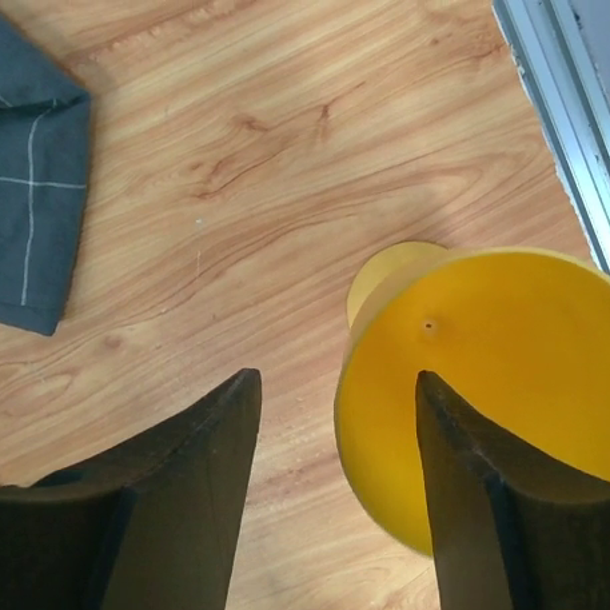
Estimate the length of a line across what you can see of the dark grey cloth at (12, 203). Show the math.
Real span ~ 14.3 cm
Opposite edges: (12, 28), (12, 325)
Span in the image = 325 - 28 = 297 px
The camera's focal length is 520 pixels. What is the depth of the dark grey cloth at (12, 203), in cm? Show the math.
Distance = focal length * real span / span in the image = 520 * 14.3 / 297 = 25.0 cm
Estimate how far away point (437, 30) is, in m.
0.269
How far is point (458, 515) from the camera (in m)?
0.088
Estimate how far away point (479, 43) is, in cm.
27.0
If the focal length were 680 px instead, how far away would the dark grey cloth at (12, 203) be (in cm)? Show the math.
Distance = focal length * real span / span in the image = 680 * 14.3 / 297 = 32.7 cm
